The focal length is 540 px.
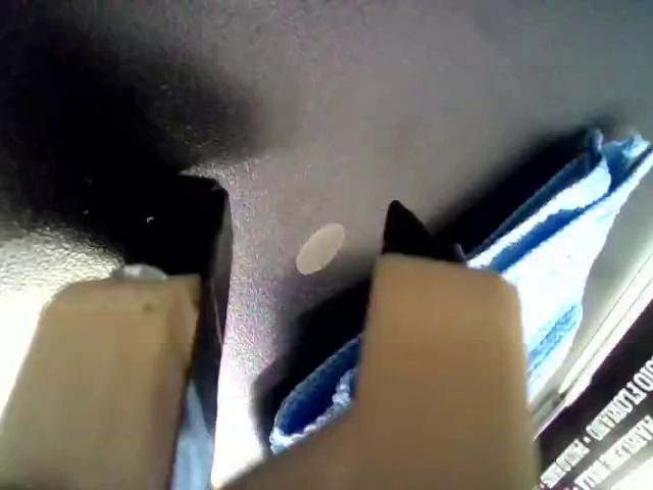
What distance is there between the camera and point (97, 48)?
0.329 ft

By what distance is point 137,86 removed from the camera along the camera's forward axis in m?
0.109

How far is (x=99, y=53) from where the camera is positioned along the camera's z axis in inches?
3.98

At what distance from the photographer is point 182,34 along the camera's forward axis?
108 millimetres

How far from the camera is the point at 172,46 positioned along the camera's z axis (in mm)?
108

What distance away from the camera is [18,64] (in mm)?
94

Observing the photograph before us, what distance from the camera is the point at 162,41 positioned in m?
0.106

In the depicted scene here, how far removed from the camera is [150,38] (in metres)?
0.105
